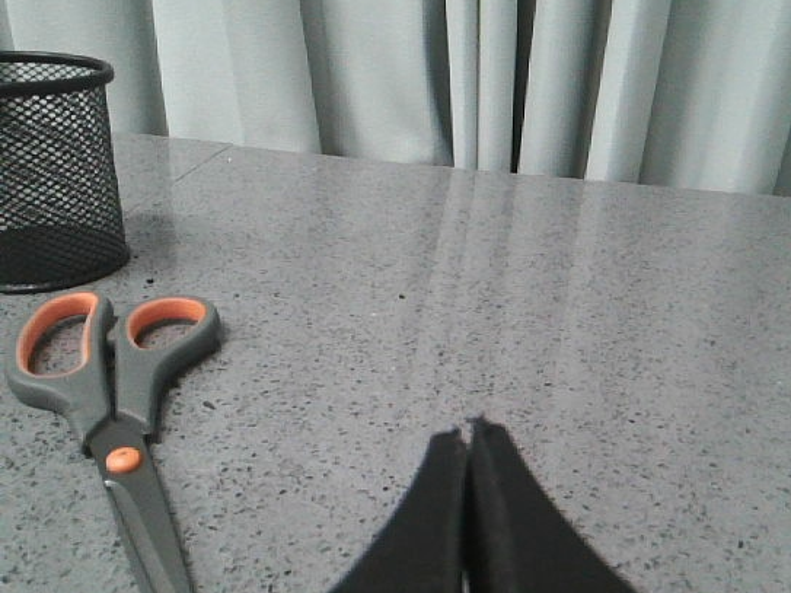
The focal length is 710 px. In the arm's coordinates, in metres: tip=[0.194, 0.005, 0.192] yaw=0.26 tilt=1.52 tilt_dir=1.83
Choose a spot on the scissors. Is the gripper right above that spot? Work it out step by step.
Scissors: at (114, 426)
Where the gripper would land: below the image
Error right in the image ≈ -0.118 m
Error up in the image ≈ 0.110 m
Image right, in the arm's axes = (cos(yaw), sin(yaw)) = (cos(0.26), sin(0.26)) = (0.966, 0.257)
Image up, in the arm's axes = (-sin(yaw), cos(yaw)) = (-0.257, 0.966)
Move = error right × image right + error up × image up = -0.118 × (0.966, 0.257) + 0.110 × (-0.257, 0.966) = (-0.142, 0.076) m
Goal = tip + move = (0.194, 0.005) + (-0.142, 0.076) = (0.052, 0.081) m
Distance to move = √((-0.142)² + 0.076²) = 0.161 m
Lined up (within 0.02 m)? 0.161 ≥ 0.02, so no
